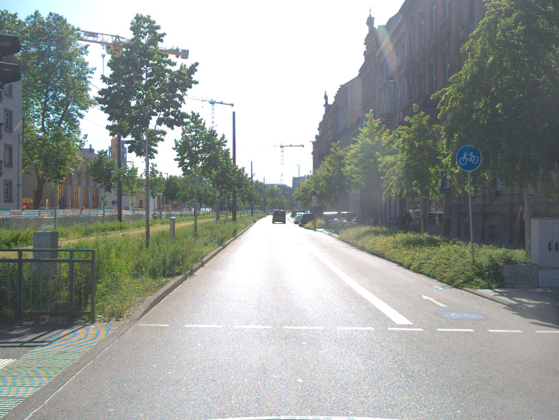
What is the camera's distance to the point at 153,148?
15.1 meters

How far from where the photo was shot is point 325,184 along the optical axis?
55.3 meters

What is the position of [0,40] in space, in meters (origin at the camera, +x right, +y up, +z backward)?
(-2.62, 1.52, -5.31)

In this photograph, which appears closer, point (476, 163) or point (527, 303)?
point (527, 303)

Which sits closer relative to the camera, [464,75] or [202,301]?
[202,301]

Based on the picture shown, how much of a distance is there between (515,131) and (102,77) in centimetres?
987

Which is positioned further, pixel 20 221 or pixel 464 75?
pixel 20 221

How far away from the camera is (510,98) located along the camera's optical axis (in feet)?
43.3

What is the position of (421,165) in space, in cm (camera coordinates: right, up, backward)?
(597, 179, -2373)

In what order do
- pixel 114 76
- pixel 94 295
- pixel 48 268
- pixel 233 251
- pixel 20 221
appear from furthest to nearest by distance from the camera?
pixel 20 221 → pixel 233 251 → pixel 114 76 → pixel 48 268 → pixel 94 295

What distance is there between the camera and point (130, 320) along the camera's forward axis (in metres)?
8.11

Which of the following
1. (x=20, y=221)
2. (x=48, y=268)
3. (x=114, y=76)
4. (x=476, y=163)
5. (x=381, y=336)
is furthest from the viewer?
(x=20, y=221)

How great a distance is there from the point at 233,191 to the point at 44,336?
48.0 m

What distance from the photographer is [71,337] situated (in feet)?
22.3

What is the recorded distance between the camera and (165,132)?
15.1 metres

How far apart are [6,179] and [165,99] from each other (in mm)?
43756

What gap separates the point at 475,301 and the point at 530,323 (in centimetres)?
220

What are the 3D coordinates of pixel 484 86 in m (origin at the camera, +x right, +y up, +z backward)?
(5.34, 3.04, -14.62)

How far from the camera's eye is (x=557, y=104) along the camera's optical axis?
13.1 meters

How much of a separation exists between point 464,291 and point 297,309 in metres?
4.56

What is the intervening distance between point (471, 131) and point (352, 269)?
4.89 meters

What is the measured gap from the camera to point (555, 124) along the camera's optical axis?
1344 centimetres

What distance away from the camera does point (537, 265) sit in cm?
1264
